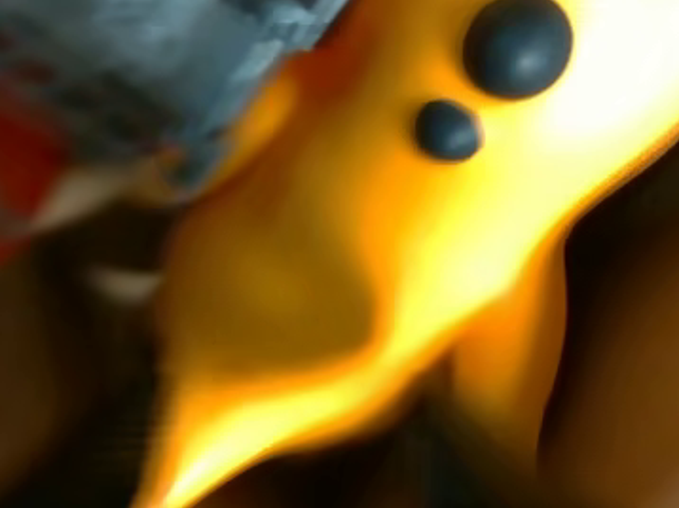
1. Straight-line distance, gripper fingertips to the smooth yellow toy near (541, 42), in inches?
2.5 in
